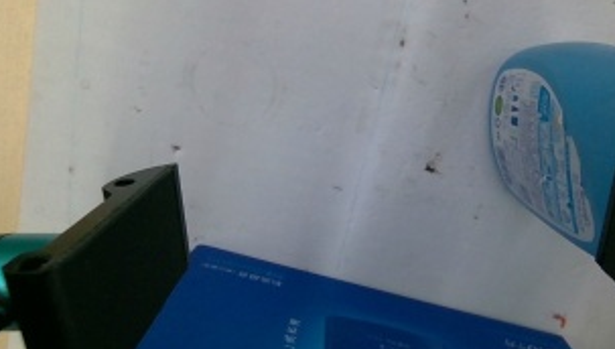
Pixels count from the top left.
**Find the real distance, not the image one, between the blue box at pixel column 350, row 343 and point column 512, row 244. I need it in meters. A rough figure will do.**
I get 0.13 meters.

**Find the real distance, not the image one, between point column 203, row 264 and point column 295, row 118. I need it in meters. A rough figure will do.**
I get 0.10 meters.

**Find the real distance, not the image one, between point column 534, row 181 and point column 206, row 339. I need it in meters. A rough figure will do.**
I get 0.16 meters.

**Find the real distance, not the image one, between point column 599, row 157 and point column 252, row 74. I need it in meters. A rough figure will do.**
I get 0.19 meters.

**Tell which is farther away: point column 203, row 264 or the blue box at pixel column 350, row 343.**
Point column 203, row 264 is further away.

**is point column 599, row 157 closer than 0.05 meters to the camera**
No.

**Tell me the distance from the viewpoint to point column 252, row 74. I need it in meters. A rough figure will do.**
0.26 meters.

**Give me the range from the camera to point column 206, row 339. I need it in meters. A rough figure will do.**
That's 0.20 meters.

